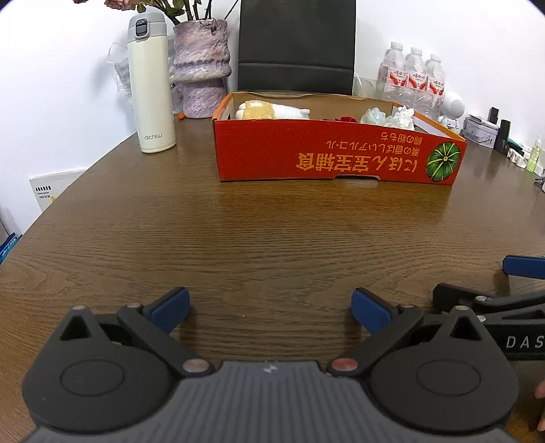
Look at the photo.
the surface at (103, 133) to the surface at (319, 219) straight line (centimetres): 78
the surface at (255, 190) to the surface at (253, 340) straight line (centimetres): 17
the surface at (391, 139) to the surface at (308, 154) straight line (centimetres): 10
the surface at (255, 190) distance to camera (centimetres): 26
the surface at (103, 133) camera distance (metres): 0.64
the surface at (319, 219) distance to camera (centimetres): 23
